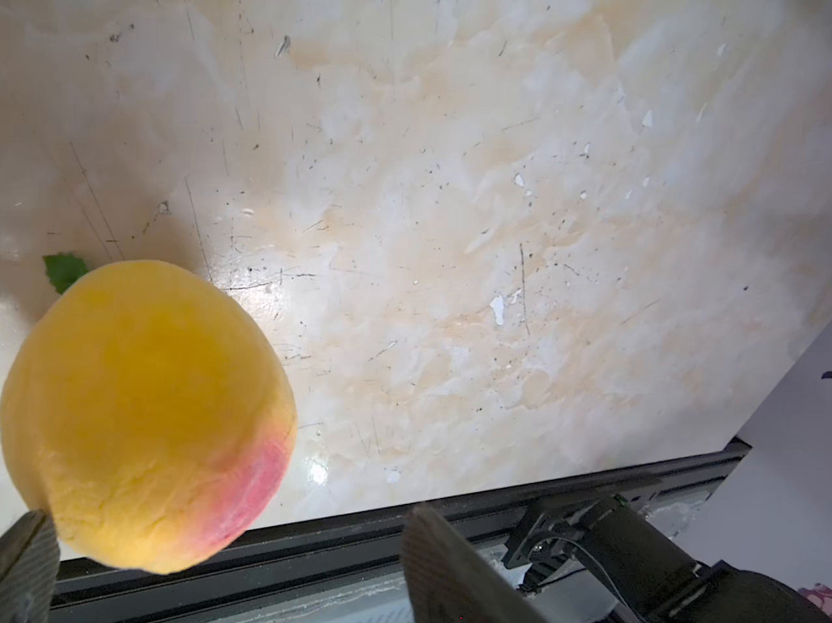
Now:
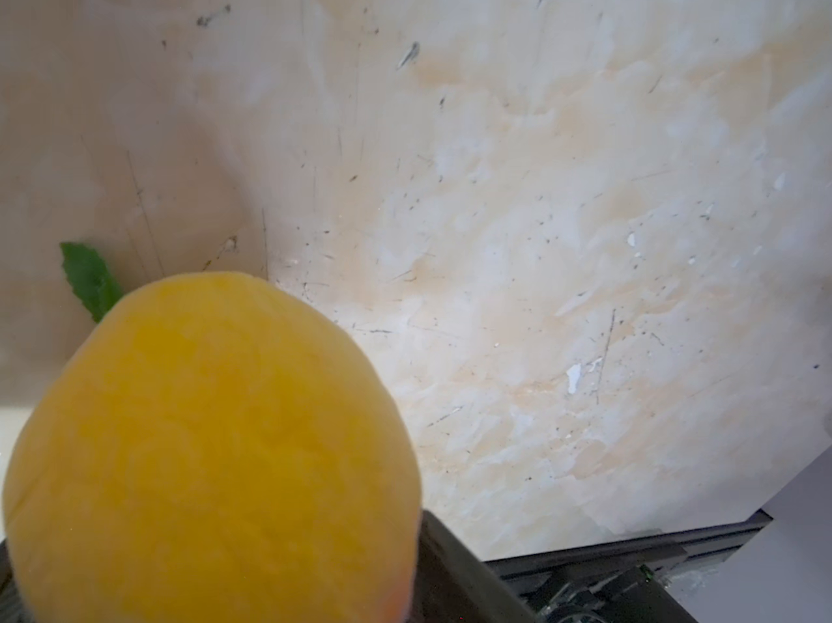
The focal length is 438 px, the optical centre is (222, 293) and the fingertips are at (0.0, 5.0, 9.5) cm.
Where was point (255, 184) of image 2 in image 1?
[175, 158]
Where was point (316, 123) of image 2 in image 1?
[217, 105]
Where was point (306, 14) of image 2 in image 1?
[193, 24]
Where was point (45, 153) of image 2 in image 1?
[8, 146]
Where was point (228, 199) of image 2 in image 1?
[155, 171]
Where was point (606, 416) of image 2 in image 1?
[541, 346]
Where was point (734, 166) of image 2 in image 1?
[599, 110]
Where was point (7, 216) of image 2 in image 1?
out of view
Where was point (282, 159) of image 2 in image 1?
[194, 136]
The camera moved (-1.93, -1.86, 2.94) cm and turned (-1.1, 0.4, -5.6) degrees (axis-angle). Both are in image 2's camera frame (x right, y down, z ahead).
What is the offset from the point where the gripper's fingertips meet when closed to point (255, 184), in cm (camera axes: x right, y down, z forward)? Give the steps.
In image 1: (175, 158)
Lens distortion: small
Corrected for the turn = (175, 158) rotated by (1.1, -0.4, 5.6) degrees = (186, 145)
Shift in x = 186 - 255 = -69 px
Pixels from centre = 186 - 222 = -36 px
Depth = (focal length * move right - pixels from centre * move ahead) / shift = (438 * (-1.93) - (-36) * 2.94) / (-69) = (-845.34 - (-105.84)) / (-69) = -739.5 / (-69) = 10.7 cm
Right of the camera ≈ 0.8 cm
Down from the camera ≈ -2.5 cm
From the fingertips = (right, down, depth) - fingertips = (0.8, -2.5, 10.7) - (0.0, 5.0, 9.5) = (0.8, -7.5, 1.2) cm
Is that point where the fingertips would close? no
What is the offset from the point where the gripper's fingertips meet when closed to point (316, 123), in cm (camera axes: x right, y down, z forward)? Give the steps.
In image 1: (217, 105)
Lens distortion: small
Corrected for the turn = (217, 105) rotated by (1.1, -0.4, 5.6) degrees = (233, 95)
Shift in x = 233 - 316 = -83 px
Pixels from centre = 233 - 222 = 11 px
Depth = (focal length * move right - pixels from centre * move ahead) / shift = (438 * (-1.93) - 11 * 2.94) / (-83) = (-845.34 - 32.34) / (-83) = -877.68 / (-83) = 10.6 cm
Right of the camera ≈ 2.3 cm
Down from the camera ≈ -3.9 cm
From the fingertips = (right, down, depth) - fingertips = (2.3, -3.9, 10.6) - (0.0, 5.0, 9.5) = (2.3, -8.9, 1.1) cm
Is that point where the fingertips would close? no
